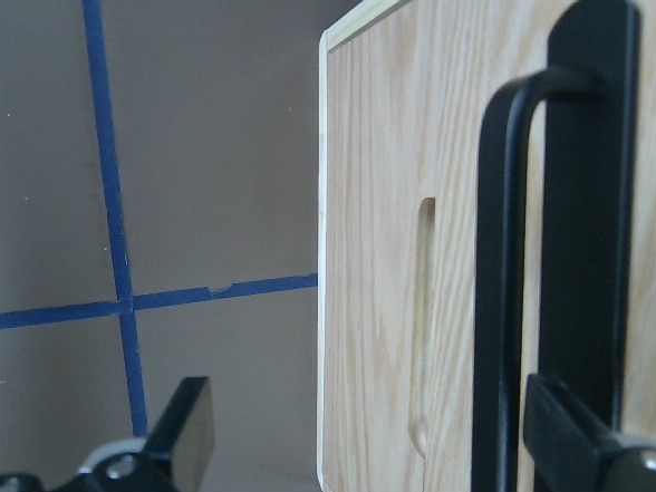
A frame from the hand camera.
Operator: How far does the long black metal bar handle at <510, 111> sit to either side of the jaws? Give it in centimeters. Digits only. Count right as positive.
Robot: +3.4
